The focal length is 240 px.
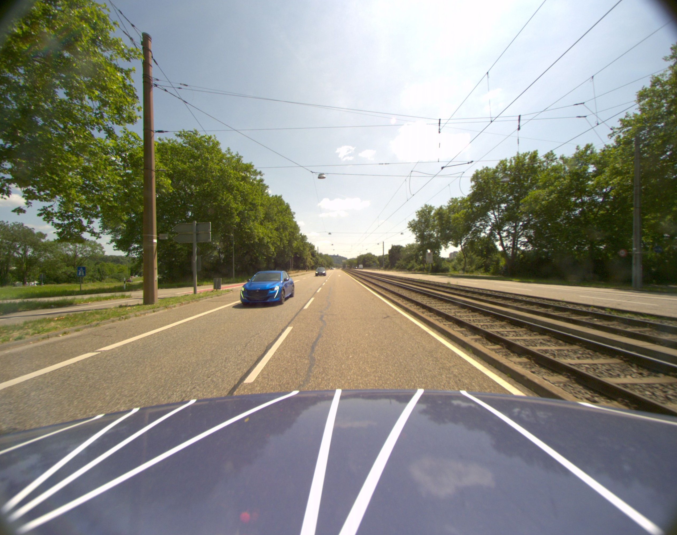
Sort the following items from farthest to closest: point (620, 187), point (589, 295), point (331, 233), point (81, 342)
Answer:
point (331, 233) > point (620, 187) > point (589, 295) > point (81, 342)

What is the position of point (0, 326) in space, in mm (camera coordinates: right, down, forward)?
(-10127, 1770, 7268)

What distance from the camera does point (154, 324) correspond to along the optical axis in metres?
7.76

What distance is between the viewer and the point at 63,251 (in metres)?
75.3

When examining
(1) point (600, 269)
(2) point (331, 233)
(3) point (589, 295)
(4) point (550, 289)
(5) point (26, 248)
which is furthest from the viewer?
(5) point (26, 248)

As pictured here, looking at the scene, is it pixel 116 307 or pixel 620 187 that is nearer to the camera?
pixel 116 307

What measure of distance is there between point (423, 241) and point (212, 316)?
59.9 m

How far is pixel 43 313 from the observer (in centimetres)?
965

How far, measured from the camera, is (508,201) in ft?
118

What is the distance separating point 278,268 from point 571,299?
2136 inches

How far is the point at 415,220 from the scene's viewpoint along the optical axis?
62252mm

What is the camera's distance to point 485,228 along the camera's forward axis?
121 ft

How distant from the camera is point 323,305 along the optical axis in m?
10.3

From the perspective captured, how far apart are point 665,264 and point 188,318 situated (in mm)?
37700

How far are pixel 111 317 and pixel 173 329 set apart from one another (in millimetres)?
3251

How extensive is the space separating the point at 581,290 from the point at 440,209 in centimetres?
3650

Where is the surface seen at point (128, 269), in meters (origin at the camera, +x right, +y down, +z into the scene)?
(-24.09, 0.20, 27.80)

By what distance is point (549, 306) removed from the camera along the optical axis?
9692 millimetres

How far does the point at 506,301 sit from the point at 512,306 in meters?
0.77

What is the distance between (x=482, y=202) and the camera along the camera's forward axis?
36157 mm

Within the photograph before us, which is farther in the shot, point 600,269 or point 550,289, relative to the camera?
point 600,269

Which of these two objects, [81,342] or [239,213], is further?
[239,213]

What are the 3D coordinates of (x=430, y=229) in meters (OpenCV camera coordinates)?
(22.16, -9.07, 58.49)
